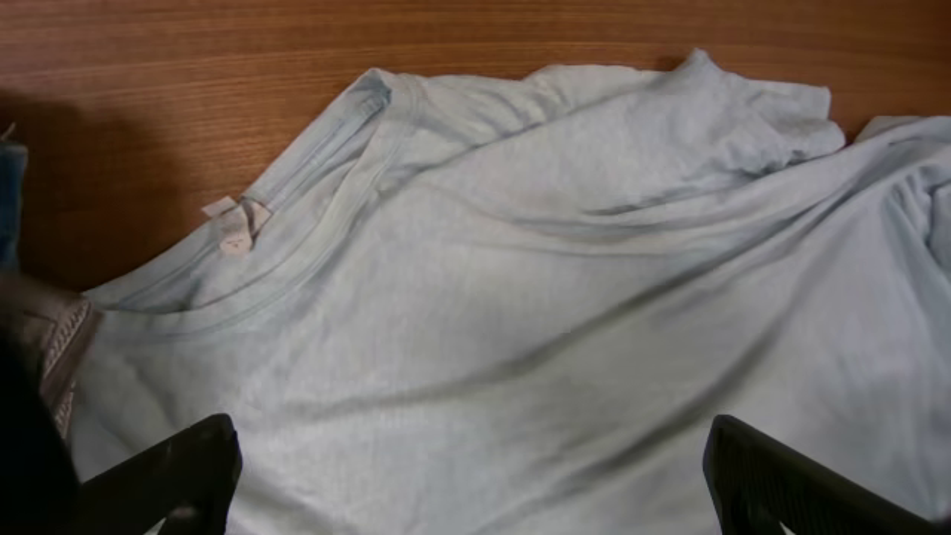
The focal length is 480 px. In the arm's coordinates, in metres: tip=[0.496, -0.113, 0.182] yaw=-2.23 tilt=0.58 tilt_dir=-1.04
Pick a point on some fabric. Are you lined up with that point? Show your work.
Fabric: pixel (569, 265)
Spot straight below the gripper: (397, 351)
Error right in the picture ≈ 0.109 m
Error up in the picture ≈ 0.053 m
Picture right, in the arm's axes = (cos(yaw), sin(yaw)) = (cos(-2.23), sin(-2.23)) = (-0.612, -0.790)
Picture up, in the arm's axes = (-sin(yaw), cos(yaw)) = (0.790, -0.612)
Move = error right · picture right + error up · picture up = 0.109 · (-0.612, -0.790) + 0.053 · (0.790, -0.612) = (-0.025, -0.119) m
Target = tip + move = (0.496, -0.113) + (-0.025, -0.119) = (0.471, -0.232) m
Length of the move = √((-0.025)² + (-0.119)²) = 0.122 m
Lined up (within 0.02 m)? 0.122 ≥ 0.02, so no
